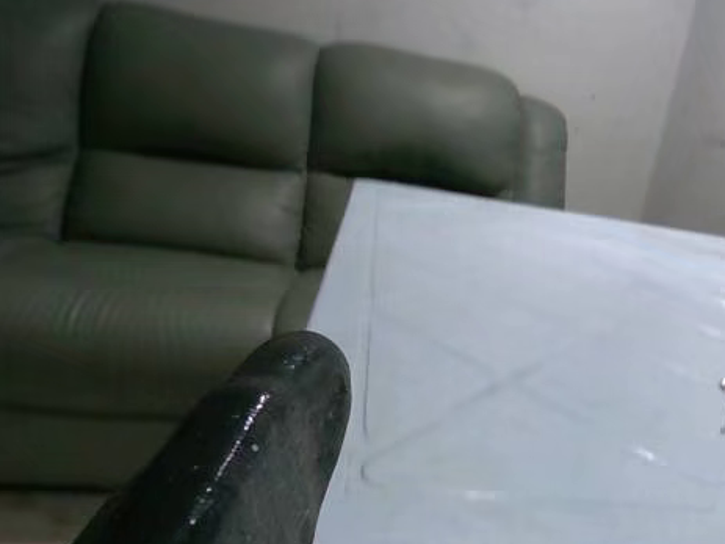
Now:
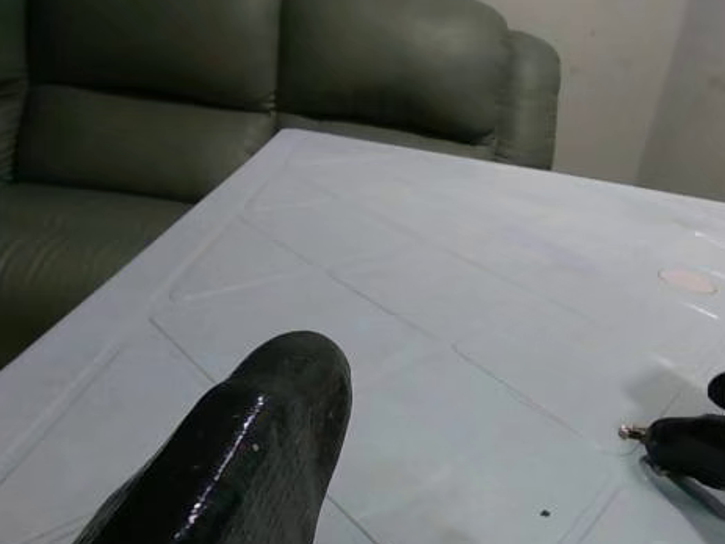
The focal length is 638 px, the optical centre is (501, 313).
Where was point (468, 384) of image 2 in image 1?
[627, 363]
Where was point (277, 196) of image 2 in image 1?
[389, 233]
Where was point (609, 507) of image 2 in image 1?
out of view
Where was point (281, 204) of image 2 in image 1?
[396, 239]
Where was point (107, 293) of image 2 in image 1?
[325, 299]
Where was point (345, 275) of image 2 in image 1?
[484, 289]
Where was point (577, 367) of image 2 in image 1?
[697, 354]
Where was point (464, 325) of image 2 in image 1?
[596, 325]
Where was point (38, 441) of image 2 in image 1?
[361, 388]
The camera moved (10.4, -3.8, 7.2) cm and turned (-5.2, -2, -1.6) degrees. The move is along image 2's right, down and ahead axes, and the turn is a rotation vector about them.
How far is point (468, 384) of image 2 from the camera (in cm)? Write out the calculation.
Same point in image 1: (627, 363)
Lens distortion: small
Corrected for the turn = (627, 363) rotated by (5.2, 2, 1.6) degrees = (649, 309)
Parallax in x = 649 - 468 = 181 px
Pixels from centre = 649 - 501 = 148 px
Depth = (focal length * move right - pixels from centre * move ahead) / parallax = (638 * 10.4 - 148 * 7.2) / 181 = (6635.2 - 1065.6) / 181 = 5569.6 / 181 = 30.8 cm
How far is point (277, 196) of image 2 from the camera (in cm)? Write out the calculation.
Same point in image 1: (389, 233)
Lens distortion: small
Corrected for the turn = (389, 233) rotated by (5.2, 2, 1.6) degrees = (413, 171)
Parallax in x = 413 - 277 = 136 px
Pixels from centre = 413 - 501 = -88 px
Depth = (focal length * move right - pixels from centre * move ahead) / parallax = (638 * 10.4 - (-88) * 7.2) / 136 = (6635.2 - (-633.6)) / 136 = 7268.8 / 136 = 53.4 cm
